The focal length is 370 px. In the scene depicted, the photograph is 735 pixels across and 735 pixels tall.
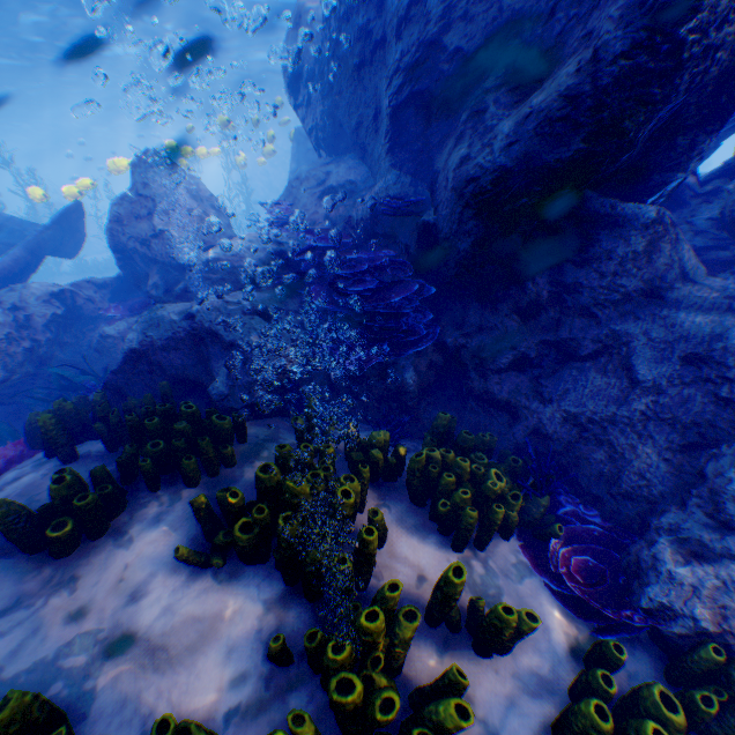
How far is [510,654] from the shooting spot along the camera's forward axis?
261cm

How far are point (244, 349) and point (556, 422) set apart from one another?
405 centimetres

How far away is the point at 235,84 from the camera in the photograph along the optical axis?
3307cm

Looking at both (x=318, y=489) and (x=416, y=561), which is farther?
(x=416, y=561)

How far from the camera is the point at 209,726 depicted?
2.17 meters

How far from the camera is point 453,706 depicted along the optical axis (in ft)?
6.43

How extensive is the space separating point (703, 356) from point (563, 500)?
199 cm

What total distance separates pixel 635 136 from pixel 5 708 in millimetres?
5821

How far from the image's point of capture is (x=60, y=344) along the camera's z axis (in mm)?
8222

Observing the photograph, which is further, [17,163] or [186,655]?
[17,163]

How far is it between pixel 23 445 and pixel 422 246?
6.87 m

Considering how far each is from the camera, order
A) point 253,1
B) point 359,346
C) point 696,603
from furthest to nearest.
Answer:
point 253,1 → point 359,346 → point 696,603

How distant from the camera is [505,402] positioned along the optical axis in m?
4.81

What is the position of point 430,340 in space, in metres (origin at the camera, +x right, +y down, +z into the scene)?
(0.86, -0.37, 5.06)

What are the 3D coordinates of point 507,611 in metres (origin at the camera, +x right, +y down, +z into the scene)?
(0.91, 1.58, 2.40)

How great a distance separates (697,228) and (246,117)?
4104cm

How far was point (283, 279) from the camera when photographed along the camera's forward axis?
21.8ft

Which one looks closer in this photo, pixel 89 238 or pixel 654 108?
pixel 654 108

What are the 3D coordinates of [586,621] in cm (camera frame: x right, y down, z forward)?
(168, 195, 285)

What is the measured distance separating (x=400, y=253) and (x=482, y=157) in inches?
108

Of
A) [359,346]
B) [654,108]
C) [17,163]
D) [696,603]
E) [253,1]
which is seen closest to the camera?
[696,603]

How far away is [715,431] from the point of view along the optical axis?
3.46m

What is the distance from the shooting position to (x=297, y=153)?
15.6m
